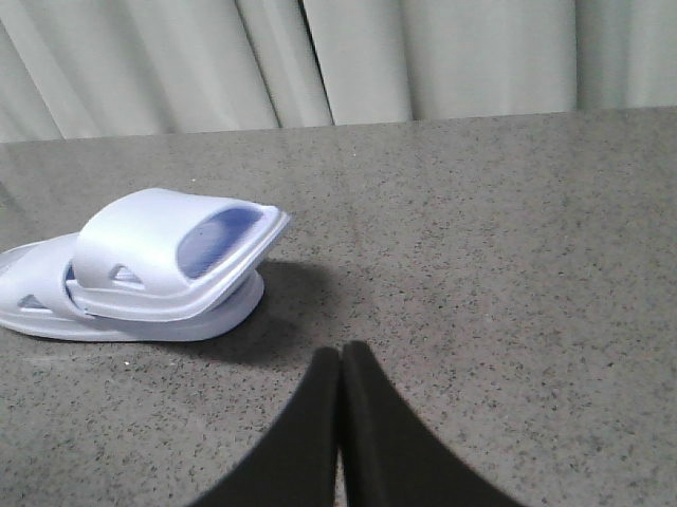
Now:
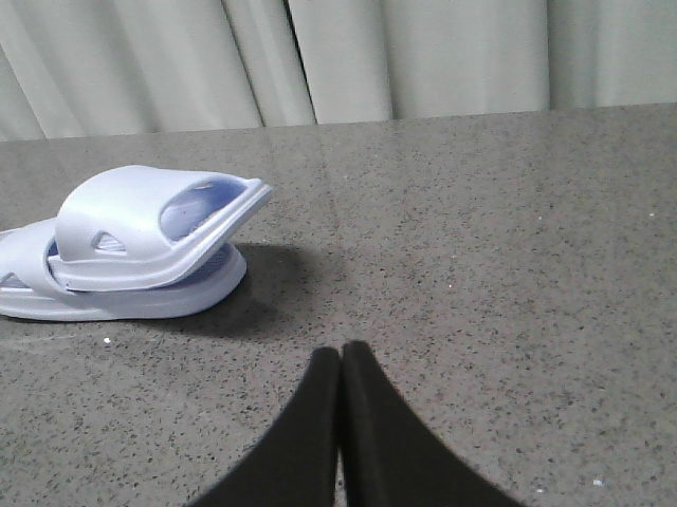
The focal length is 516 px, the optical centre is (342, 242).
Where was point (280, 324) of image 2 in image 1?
[299, 351]
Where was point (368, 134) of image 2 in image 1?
[387, 137]
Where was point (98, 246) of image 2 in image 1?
[116, 277]
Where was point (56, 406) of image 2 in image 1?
[78, 433]
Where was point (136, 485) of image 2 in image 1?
out of view
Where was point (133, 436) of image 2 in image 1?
[154, 469]
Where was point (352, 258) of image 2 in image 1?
[371, 278]
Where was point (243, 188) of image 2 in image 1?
[261, 216]
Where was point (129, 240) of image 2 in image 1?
[146, 275]
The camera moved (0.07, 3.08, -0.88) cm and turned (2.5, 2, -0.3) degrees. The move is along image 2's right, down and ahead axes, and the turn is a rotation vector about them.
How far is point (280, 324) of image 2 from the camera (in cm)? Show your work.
Same point in image 1: (299, 351)
Lens distortion: small
Corrected for the turn = (299, 351) rotated by (-2.5, -2, 0.3) degrees = (280, 375)
Parallax in y = 375 − 324 = 51 px
Pixels from centre = 375 − 242 = 133 px
Depth = (focal length × move down − pixels from centre × move ahead) / parallax = (516 × 3.08 − 133 × (-0.88)) / 51 = (1589.28 − (-117.04)) / 51 = 1706.32 / 51 = 33.5 cm
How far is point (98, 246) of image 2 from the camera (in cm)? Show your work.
Same point in image 1: (116, 277)
Lens distortion: small
Corrected for the turn = (116, 277) rotated by (-2.5, -2, 0.3) degrees = (93, 299)
Parallax in y = 299 − 246 = 53 px
Pixels from centre = 299 − 242 = 57 px
Depth = (focal length × move down − pixels from centre × move ahead) / parallax = (516 × 3.08 − 57 × (-0.88)) / 53 = (1589.28 − (-50.16)) / 53 = 1639.44 / 53 = 30.9 cm
